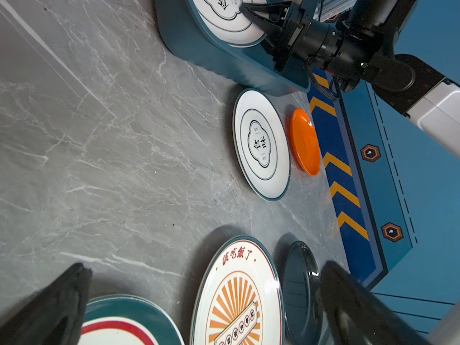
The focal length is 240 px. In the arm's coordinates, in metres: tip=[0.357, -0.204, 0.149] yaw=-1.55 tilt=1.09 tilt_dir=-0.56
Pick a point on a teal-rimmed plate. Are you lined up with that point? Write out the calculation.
Teal-rimmed plate: pixel (126, 325)
Going straight down, the gripper lands at: (70, 261)
Gap right in the image ≈ 0.046 m
Gap up in the image ≈ -0.046 m
Image right, in the arm's axes = (cos(yaw), sin(yaw)) = (cos(-1.55), sin(-1.55)) = (0.021, -1.000)
Image up, in the arm's axes = (-sin(yaw), cos(yaw)) = (1.000, 0.021)
Move = gap right * image right + gap up * image up = 0.046 * (0.021, -1.000) + (-0.046) * (1.000, 0.021) = (-0.045, -0.047) m
New position = tip + move = (0.357, -0.204) + (-0.045, -0.047) = (0.312, -0.251) m
Distance to move = sqrt((-0.045)^2 + (-0.047)^2) = 0.065 m
Lined up (within 0.02 m)? 0.065 >= 0.02, so no
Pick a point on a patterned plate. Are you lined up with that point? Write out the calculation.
Patterned plate: pixel (260, 139)
Going straight down, the gripper lands at: (70, 261)
Gap right in the image ≈ 0.284 m
Gap up in the image ≈ 0.168 m
Image right, in the arm's axes = (cos(yaw), sin(yaw)) = (cos(-1.55), sin(-1.55)) = (0.021, -1.000)
Image up, in the arm's axes = (-sin(yaw), cos(yaw)) = (1.000, 0.021)
Move = gap right * image right + gap up * image up = 0.284 * (0.021, -1.000) + 0.168 * (1.000, 0.021) = (0.174, -0.280) m
New position = tip + move = (0.357, -0.204) + (0.174, -0.280) = (0.531, -0.484) m
Distance to move = sqrt(0.174^2 + (-0.280)^2) = 0.330 m
Lined up (within 0.02 m)? 0.330 >= 0.02, so no
